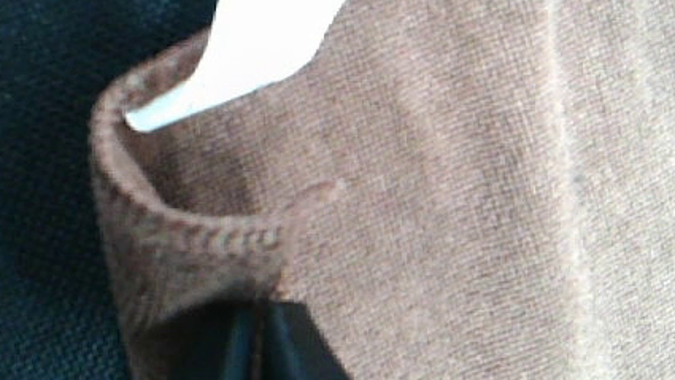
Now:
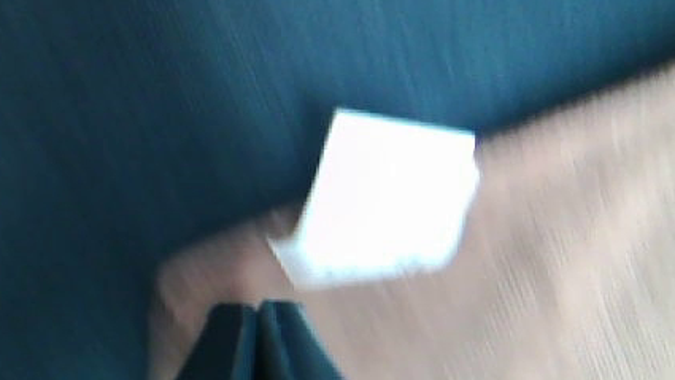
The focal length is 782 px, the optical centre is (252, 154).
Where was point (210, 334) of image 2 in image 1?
on the gripper
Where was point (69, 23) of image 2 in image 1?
out of view
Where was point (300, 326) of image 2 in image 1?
on the gripper
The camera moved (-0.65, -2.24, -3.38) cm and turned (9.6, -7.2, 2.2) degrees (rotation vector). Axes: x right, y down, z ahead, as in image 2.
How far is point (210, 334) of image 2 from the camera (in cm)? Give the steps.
Match in image 1: it moves with the camera, so can't triangulate
Estimated depth: about 10.4 cm
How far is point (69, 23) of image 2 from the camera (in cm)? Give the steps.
Match in image 1: out of view, so can't triangulate
Estimated depth: about 15.7 cm
